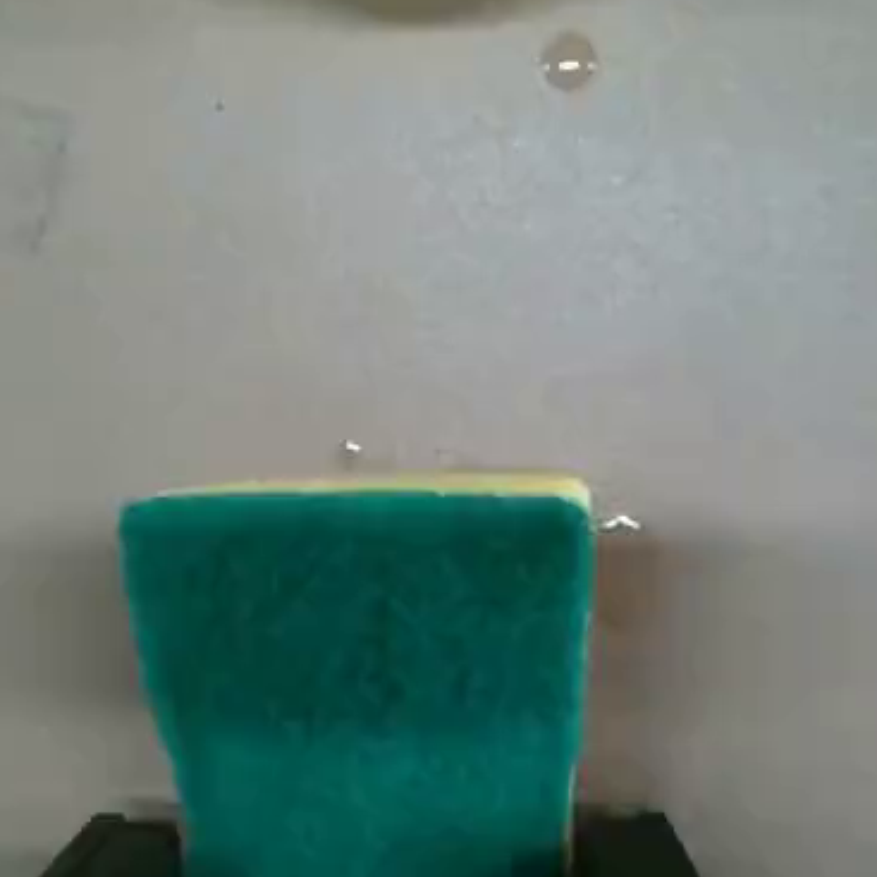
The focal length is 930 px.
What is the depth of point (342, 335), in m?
0.155
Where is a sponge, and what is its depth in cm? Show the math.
Pixel: (364, 644)
Endpoints: (181, 793), (571, 791)
Size in the image = sqrt((571 - 181)^2 + (793 - 791)^2) = 390 px
Physical size ≈ 5.8 cm
Distance = focal length * physical size / size in the image = 930 * 5.8 / 390 = 13.8 cm
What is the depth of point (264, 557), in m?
0.131
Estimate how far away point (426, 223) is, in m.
0.152
